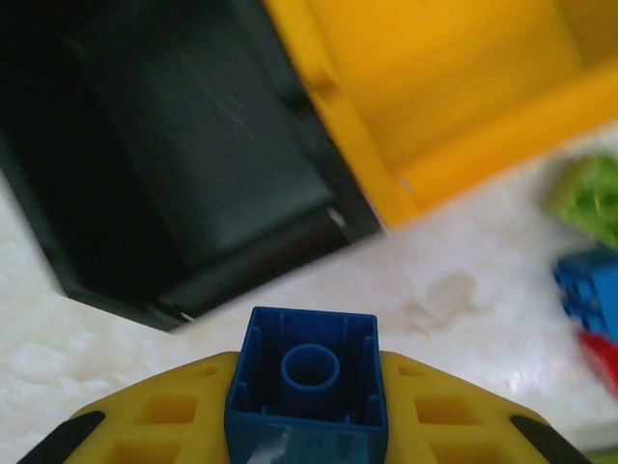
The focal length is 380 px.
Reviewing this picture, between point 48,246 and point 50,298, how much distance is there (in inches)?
4.87

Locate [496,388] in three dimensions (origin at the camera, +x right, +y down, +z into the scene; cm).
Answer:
(10.2, 8.1, 19.9)

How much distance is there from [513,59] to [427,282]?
0.113 meters

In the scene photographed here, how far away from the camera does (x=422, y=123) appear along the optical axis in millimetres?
183

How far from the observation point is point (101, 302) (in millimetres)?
156

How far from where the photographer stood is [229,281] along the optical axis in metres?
0.175

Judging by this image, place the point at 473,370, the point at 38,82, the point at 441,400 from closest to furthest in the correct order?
the point at 441,400 < the point at 38,82 < the point at 473,370

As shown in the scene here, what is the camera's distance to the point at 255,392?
71 mm

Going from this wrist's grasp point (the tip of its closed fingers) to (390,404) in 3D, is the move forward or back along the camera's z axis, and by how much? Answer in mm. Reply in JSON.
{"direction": "back", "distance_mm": 26}

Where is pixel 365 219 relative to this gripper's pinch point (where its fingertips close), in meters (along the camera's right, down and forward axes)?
(0.025, -0.040, 0.060)

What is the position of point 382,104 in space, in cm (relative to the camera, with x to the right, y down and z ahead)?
(3.9, -6.4, 18.5)

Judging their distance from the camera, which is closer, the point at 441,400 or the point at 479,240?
the point at 441,400

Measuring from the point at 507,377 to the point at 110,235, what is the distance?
0.210m

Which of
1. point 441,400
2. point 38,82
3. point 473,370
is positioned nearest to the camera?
point 441,400

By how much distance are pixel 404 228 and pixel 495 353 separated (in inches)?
3.18

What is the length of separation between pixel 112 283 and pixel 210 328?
0.076 meters

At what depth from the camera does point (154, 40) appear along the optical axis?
0.667 ft

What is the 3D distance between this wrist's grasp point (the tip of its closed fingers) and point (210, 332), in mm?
145

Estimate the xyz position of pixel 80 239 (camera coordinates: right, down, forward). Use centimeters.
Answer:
(-9.3, 0.2, 15.7)

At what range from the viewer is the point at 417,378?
7.6 centimetres

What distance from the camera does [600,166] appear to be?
0.156m

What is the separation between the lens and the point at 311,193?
19.9 cm

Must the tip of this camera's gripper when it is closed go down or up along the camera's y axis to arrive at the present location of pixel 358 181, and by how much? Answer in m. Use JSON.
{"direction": "up", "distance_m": 0.053}

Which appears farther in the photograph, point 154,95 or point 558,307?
point 154,95

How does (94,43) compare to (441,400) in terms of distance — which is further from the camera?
(94,43)

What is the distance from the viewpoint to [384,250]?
0.199 m

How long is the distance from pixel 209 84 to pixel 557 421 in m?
0.254
